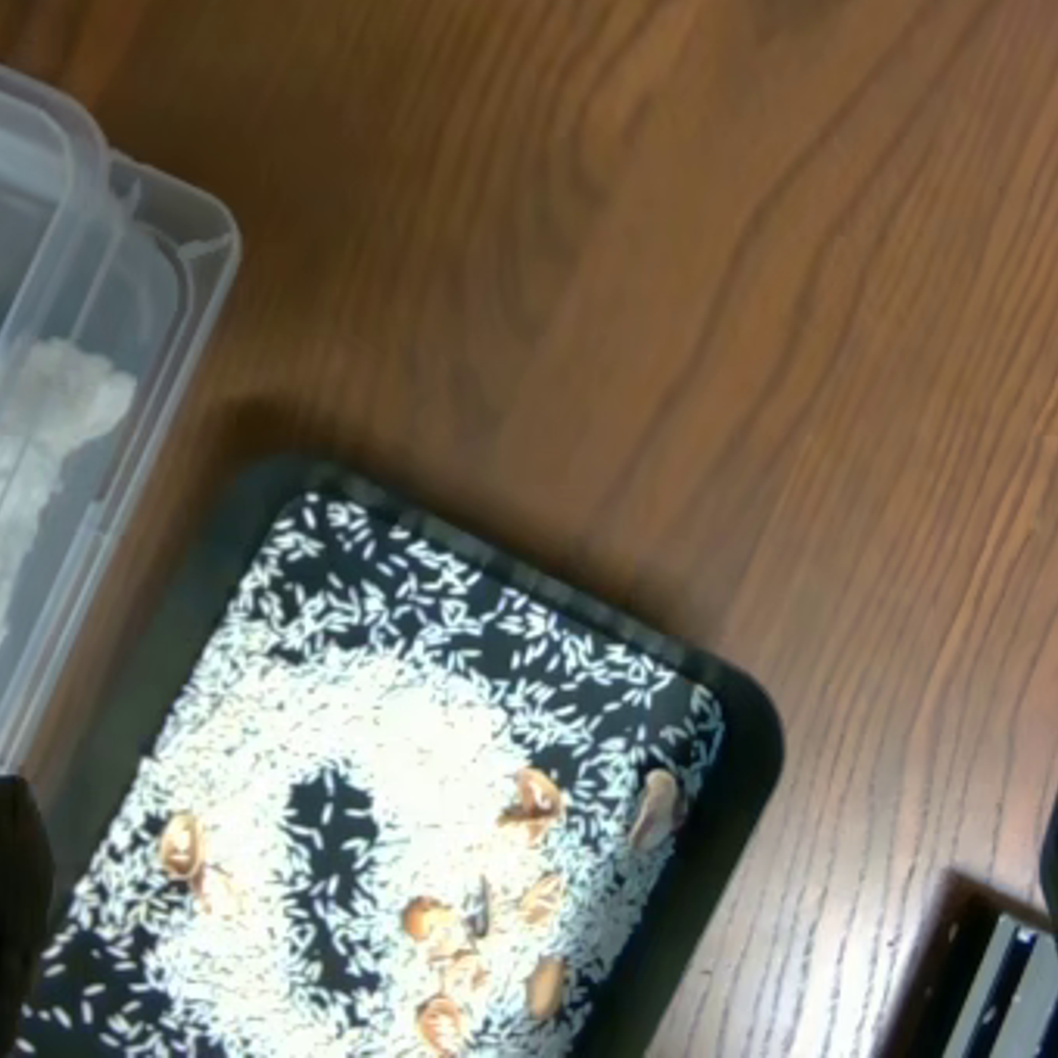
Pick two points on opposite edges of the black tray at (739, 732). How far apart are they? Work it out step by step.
Real span ≈ 20.5 cm
Edges: (101, 721), (668, 1005)
Apparent span = √((668 - 101)² + (1005 - 721)²) = 634 px
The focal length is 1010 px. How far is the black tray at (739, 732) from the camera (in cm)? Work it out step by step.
Distance from the camera = focal length × real span / apparent span = 1010 × 20.5 / 634 = 32.7 cm
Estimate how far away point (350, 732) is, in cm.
33.1
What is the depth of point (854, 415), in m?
0.346
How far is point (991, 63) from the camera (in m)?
0.358
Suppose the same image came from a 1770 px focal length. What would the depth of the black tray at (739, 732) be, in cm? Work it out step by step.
Distance from the camera = focal length × real span / apparent span = 1770 × 20.5 / 634 = 57.2 cm
